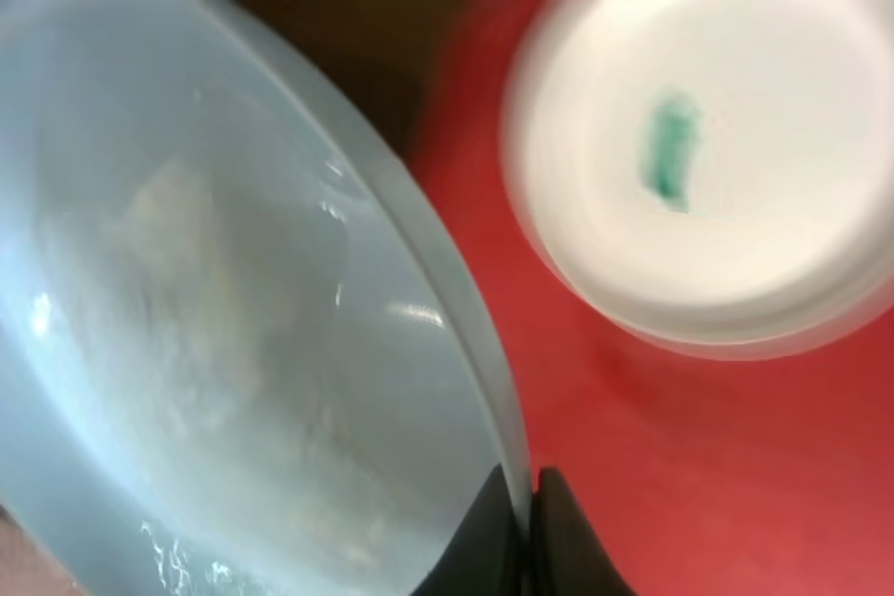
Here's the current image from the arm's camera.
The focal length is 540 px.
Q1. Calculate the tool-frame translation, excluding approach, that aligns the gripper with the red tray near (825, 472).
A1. Right 0.137 m, down 0.105 m.

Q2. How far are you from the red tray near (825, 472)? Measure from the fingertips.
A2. About 0.210 m.

